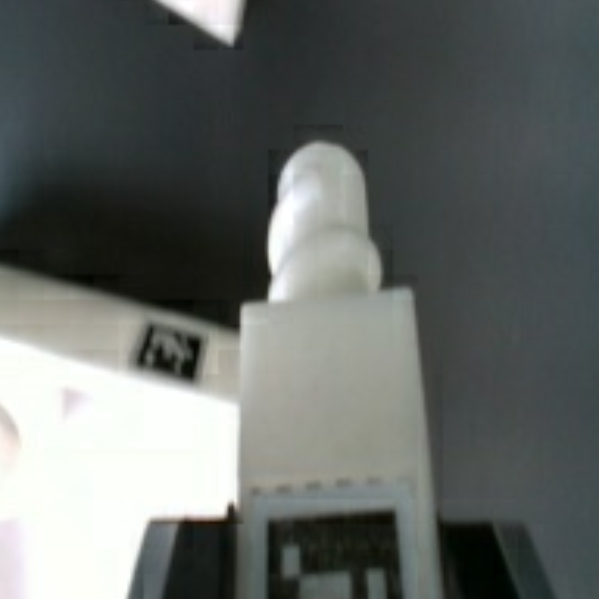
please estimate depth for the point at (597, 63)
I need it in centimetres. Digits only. 18.0
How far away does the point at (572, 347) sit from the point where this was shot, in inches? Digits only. 8.0
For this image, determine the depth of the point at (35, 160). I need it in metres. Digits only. 0.179
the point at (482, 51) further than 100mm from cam yes
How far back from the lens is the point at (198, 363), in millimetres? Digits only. 177
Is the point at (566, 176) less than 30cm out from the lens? yes
